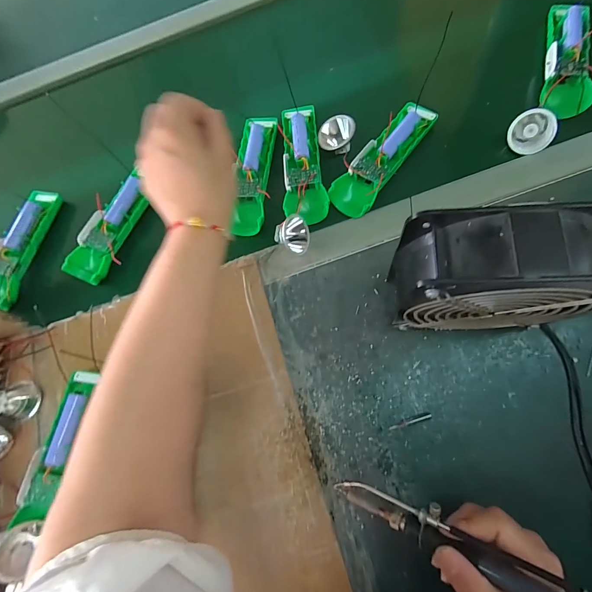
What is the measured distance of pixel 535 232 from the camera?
7.46 inches

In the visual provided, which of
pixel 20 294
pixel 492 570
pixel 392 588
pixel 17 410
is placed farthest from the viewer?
pixel 20 294

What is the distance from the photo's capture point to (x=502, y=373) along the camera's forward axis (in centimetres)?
30.6

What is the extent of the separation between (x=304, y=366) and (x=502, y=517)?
0.197 metres

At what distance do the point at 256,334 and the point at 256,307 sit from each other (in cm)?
2.9

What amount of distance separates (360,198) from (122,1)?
20.86 inches

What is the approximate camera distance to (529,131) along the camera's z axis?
0.346 meters

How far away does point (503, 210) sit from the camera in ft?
0.653

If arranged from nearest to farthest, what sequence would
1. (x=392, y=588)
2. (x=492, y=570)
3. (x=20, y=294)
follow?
(x=492, y=570) → (x=392, y=588) → (x=20, y=294)

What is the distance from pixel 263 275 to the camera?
36.7 centimetres

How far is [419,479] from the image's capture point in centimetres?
29.4

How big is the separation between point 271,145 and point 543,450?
0.428 m

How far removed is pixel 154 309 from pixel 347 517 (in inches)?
9.82

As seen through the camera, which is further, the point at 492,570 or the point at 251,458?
the point at 251,458

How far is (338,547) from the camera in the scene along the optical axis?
0.922ft

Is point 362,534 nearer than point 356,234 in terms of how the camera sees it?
Yes

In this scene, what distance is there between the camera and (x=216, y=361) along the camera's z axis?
0.343 metres

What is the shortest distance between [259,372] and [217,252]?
0.142m

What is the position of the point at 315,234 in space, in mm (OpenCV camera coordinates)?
(23, -70, 372)

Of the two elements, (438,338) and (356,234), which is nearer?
(438,338)

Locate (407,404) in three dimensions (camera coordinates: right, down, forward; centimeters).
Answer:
(11.0, 10.6, 31.2)

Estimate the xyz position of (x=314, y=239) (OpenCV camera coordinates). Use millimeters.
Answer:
(21, -65, 371)

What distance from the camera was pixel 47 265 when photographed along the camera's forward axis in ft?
1.474
